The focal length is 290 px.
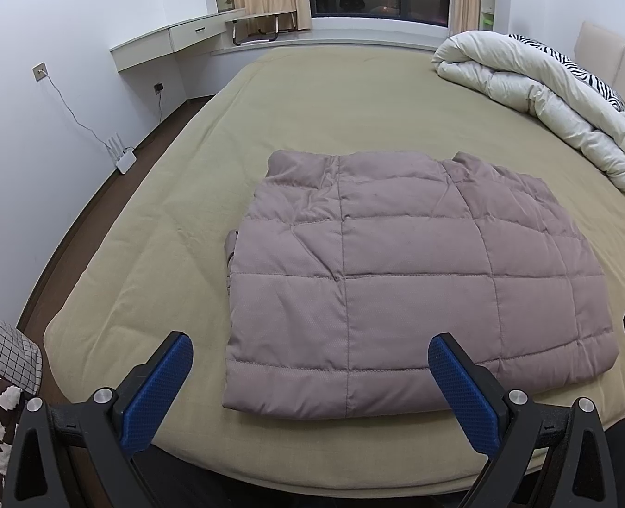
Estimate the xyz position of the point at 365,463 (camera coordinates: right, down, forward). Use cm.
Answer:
(4.6, 18.5, 19.7)

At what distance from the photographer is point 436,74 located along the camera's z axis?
0.87 metres

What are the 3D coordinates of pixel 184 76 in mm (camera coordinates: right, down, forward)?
(-1076, -1500, 1864)

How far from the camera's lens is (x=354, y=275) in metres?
0.27

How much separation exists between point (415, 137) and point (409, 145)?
4.1cm

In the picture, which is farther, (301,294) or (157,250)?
(157,250)

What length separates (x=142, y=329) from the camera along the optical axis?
288mm

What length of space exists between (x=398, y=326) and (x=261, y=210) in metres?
0.20

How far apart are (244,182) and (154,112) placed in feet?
6.49

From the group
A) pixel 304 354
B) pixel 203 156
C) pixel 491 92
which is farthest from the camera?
pixel 491 92

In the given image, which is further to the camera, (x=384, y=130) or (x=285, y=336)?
(x=384, y=130)

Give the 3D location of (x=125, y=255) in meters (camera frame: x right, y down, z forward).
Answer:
(-0.276, 0.001, 0.352)

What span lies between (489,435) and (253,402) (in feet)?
0.60

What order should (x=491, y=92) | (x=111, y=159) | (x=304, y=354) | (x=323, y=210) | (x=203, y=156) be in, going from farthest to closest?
(x=111, y=159)
(x=491, y=92)
(x=203, y=156)
(x=323, y=210)
(x=304, y=354)

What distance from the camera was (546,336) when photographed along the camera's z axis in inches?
8.07

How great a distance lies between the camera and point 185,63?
5.754ft

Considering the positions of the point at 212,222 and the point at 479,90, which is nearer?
the point at 212,222

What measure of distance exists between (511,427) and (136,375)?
0.374 ft

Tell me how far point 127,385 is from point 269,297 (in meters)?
0.20

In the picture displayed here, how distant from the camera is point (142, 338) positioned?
0.28m

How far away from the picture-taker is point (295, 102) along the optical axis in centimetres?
65.7

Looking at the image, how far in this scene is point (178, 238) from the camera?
367 millimetres

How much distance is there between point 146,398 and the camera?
0.07 meters
